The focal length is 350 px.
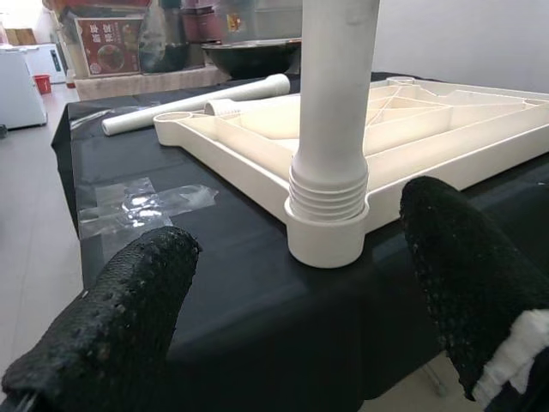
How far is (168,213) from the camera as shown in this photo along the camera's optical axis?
12.37 inches

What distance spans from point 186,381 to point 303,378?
2.88 inches

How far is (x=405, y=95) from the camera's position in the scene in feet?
2.070

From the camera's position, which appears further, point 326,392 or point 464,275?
point 326,392

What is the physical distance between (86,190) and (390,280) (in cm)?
31.8

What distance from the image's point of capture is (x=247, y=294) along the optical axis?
0.713 feet

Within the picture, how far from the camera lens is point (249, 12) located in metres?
1.096

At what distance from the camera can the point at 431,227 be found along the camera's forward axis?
0.082m

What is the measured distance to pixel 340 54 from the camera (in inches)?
6.67

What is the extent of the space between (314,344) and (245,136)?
0.254m

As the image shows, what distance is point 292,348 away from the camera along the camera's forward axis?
0.675 feet

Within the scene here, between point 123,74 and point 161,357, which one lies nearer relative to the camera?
point 161,357

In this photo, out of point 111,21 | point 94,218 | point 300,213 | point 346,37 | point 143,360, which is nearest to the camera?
point 143,360

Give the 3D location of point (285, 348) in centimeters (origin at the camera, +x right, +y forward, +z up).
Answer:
(0.6, 20.4, -8.6)

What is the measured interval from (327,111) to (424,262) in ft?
0.400

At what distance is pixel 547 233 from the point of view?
1.013ft

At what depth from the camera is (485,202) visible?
0.295 meters

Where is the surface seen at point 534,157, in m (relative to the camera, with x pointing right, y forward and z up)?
(0.281, 0.372, 0.050)

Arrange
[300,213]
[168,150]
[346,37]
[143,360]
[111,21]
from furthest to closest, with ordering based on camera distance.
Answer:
[111,21]
[168,150]
[300,213]
[346,37]
[143,360]

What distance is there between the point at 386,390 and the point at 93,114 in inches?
26.08

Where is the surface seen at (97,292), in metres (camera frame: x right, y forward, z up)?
(-0.033, 0.065, -0.017)

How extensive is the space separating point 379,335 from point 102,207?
10.61 inches

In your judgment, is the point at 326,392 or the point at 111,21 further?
the point at 111,21
